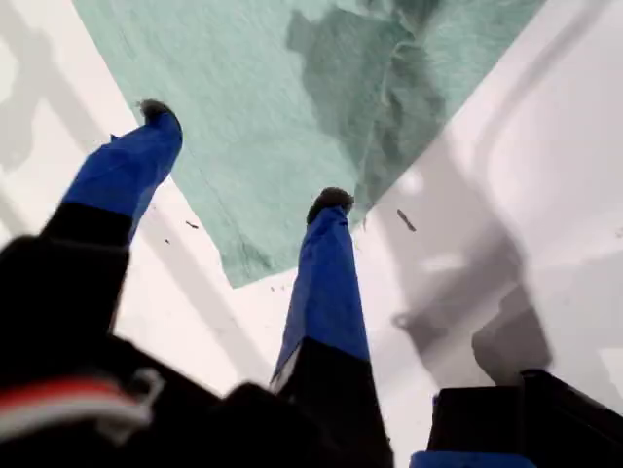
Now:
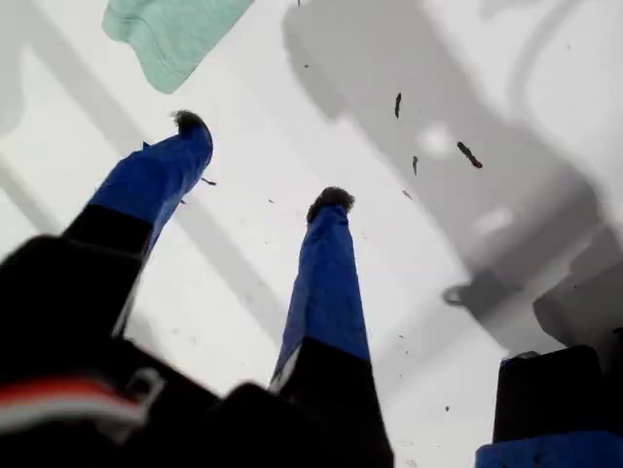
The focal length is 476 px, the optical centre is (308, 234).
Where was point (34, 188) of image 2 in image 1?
[24, 216]
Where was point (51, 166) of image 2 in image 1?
[44, 198]
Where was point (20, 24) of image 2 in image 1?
[35, 77]
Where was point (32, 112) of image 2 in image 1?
[34, 150]
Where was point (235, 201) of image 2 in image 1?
[211, 240]
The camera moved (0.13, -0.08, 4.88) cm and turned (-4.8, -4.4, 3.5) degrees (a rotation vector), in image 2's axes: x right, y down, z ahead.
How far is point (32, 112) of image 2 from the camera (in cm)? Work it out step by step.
Match in image 1: (34, 150)
Lens distortion: small
With the camera's turn undone = (34, 150) rotated by (4.8, 4.4, -3.5) degrees = (71, 128)
Disparity in x = 71 - 32 = 39 px
Pixels from centre = 71 - 308 = -237 px
Depth = (focal length * move right - pixels from centre * move ahead) / disparity = (476 * 0.13 - (-237) * 4.88) / 39 = (61.88 - (-1156.56)) / 39 = 1218.44 / 39 = 31.2 cm
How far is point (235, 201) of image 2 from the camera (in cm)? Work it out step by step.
Match in image 1: (211, 240)
Lens distortion: small
With the camera's turn undone = (211, 240) rotated by (4.8, 4.4, -3.5) degrees = (248, 205)
Disparity in x = 248 - 235 = 13 px
Pixels from centre = 248 - 308 = -60 px
Depth = (focal length * move right - pixels from centre * move ahead) / disparity = (476 * 0.13 - (-60) * 4.88) / 13 = (61.88 - (-292.8)) / 13 = 354.68 / 13 = 27.3 cm
